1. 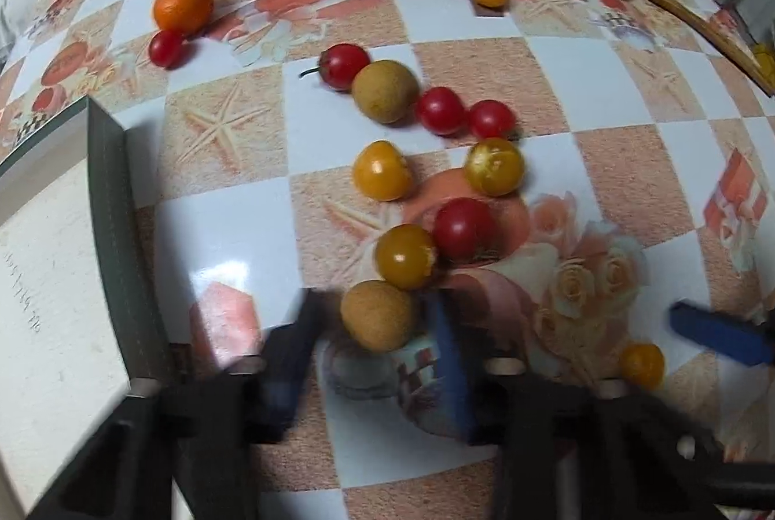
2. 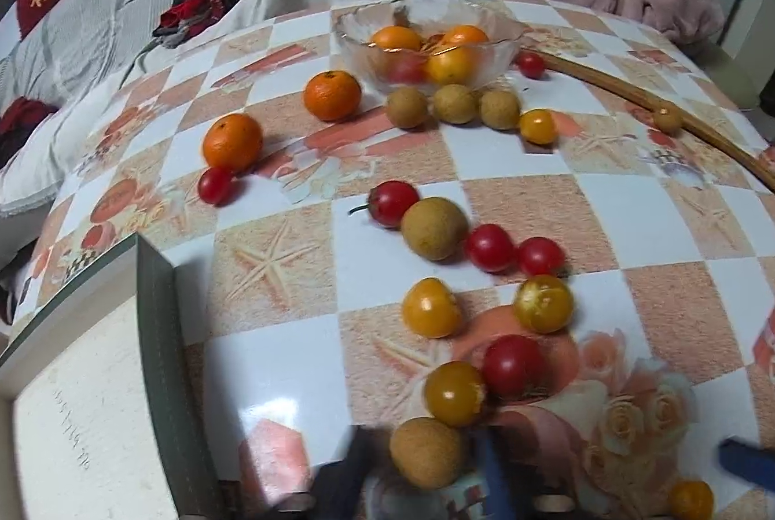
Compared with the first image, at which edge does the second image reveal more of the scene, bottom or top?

top

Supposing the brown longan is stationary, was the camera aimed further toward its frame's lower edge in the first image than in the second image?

yes

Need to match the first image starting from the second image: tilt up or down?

down

